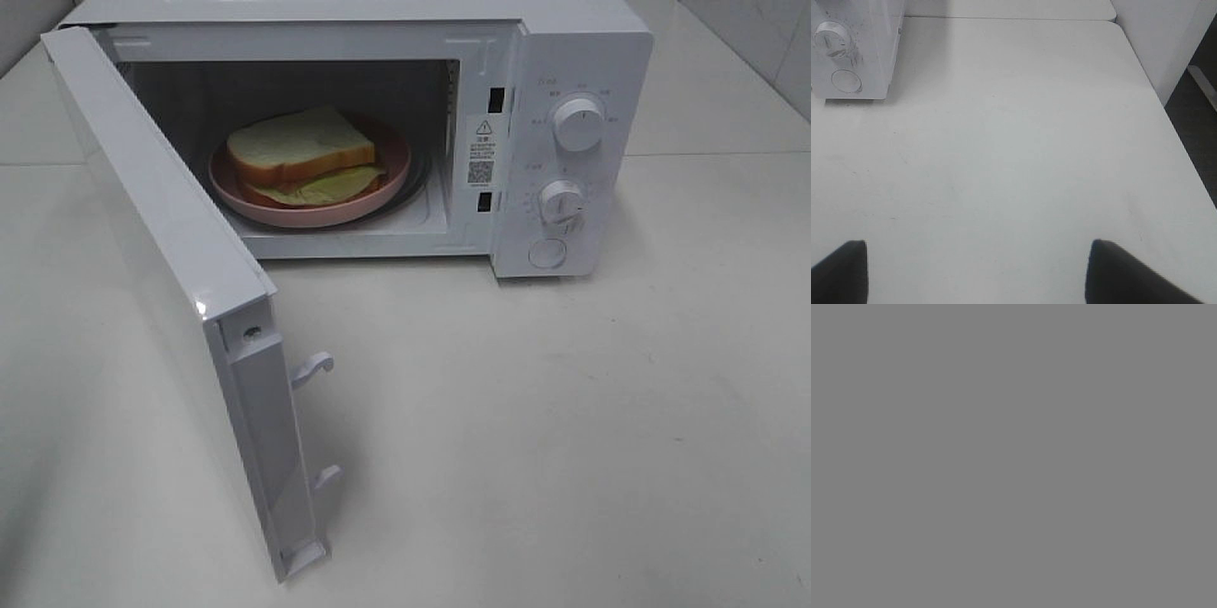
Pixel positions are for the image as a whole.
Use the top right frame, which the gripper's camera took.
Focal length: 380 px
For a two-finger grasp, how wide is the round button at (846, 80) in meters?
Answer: 0.035
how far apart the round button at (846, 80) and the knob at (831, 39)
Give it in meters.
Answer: 0.069
